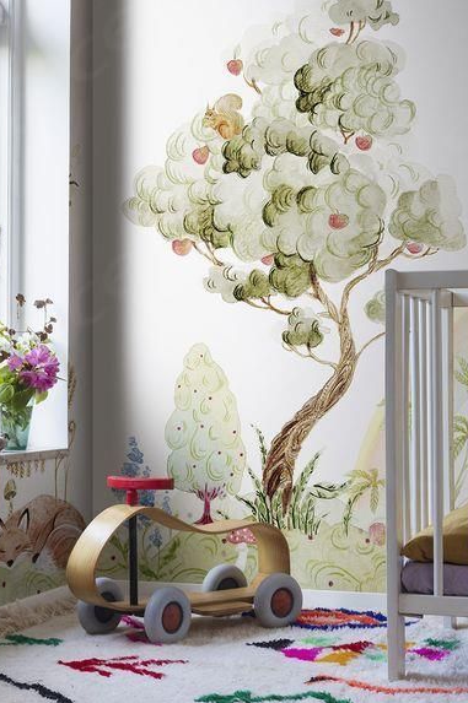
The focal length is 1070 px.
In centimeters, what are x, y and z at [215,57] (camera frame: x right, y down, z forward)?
(-5, -84, 307)

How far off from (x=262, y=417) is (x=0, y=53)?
1.29 meters

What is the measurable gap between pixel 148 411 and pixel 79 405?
20 cm

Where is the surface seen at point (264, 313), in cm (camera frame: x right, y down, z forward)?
(9, -11, 299)

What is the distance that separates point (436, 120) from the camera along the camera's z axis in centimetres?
286

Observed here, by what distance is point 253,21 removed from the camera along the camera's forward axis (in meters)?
3.02

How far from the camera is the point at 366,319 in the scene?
2904mm

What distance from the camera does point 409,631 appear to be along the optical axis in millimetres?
2521

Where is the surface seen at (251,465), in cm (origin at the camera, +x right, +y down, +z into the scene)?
(5, 32, 300)

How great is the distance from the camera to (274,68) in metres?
3.00

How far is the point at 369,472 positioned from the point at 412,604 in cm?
83

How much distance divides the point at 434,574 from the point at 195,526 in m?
0.73

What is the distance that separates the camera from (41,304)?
2.93m

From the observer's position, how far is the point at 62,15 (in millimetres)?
3089

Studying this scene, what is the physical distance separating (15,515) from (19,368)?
38 cm

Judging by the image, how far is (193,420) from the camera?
3049 millimetres

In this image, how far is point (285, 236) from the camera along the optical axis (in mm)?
2967

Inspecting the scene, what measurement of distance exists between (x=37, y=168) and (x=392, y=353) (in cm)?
142
